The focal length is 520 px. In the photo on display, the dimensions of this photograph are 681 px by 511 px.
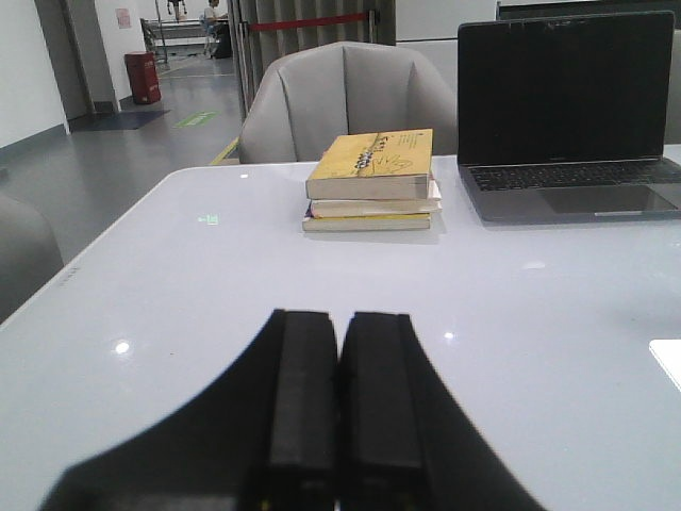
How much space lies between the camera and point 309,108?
1.153 meters

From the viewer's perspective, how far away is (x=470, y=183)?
2.392ft

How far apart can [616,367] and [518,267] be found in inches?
6.20

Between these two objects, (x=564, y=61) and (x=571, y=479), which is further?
(x=564, y=61)

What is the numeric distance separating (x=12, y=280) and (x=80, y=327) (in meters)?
0.315

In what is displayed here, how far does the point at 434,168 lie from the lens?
834mm

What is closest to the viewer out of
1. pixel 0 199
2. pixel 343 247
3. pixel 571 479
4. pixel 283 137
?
pixel 571 479

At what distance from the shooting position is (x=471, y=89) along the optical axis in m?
0.777

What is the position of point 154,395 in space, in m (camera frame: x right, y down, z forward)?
(-0.137, 0.120, 0.385)

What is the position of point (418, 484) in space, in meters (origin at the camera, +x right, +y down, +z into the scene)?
(0.010, 0.033, 0.068)

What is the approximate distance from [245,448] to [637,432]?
334 mm

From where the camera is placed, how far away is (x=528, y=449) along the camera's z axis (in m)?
0.318

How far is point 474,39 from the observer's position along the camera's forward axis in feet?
2.490

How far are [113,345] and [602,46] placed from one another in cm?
73.5

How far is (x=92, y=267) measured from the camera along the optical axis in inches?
23.18

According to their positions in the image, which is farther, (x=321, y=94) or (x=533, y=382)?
(x=321, y=94)

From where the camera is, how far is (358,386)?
0.283 feet

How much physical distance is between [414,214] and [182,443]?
22.28 inches

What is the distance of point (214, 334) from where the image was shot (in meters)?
0.452

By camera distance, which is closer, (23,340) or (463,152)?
(23,340)

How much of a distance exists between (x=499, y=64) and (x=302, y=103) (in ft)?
1.633

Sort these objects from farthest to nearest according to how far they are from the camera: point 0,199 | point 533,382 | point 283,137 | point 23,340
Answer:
point 283,137, point 0,199, point 23,340, point 533,382

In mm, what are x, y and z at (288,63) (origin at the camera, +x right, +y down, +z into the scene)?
(-114, -367, 1140)
